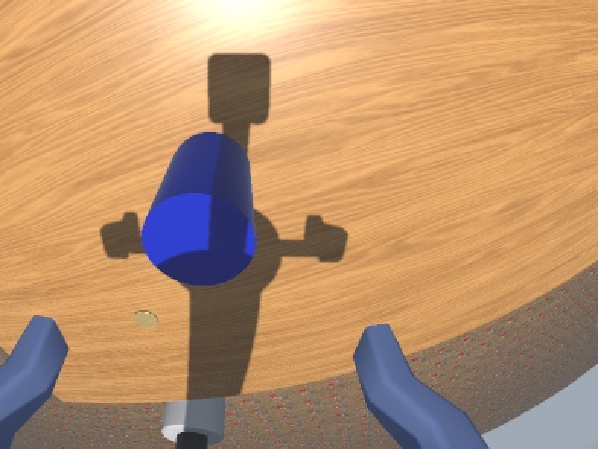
- Of the point at (270, 177) and the coin @ (146, 318), is the latter farther from the camera? (yes/no)
- Yes
- Camera distance of the cylinder @ (203, 213)?
- 12.9 cm
- The point at (502, 143) — depth?
- 22.5 cm
- Need the closer of the point at (11, 69) and the point at (169, 306) to the camera.
- The point at (11, 69)
- Not the pixel distance, the real one: how far is the cylinder @ (203, 213) from the coin @ (146, 318)?
- 18.7 cm
- the point at (49, 309) vs the point at (534, 311), which is further away
- The point at (534, 311)
- Find the real distance, not the image one, between the point at (49, 309) and the point at (270, 177).
- 25.0 cm
- What is the distance between the camera and the point at (337, 0)?
- 15.6 cm
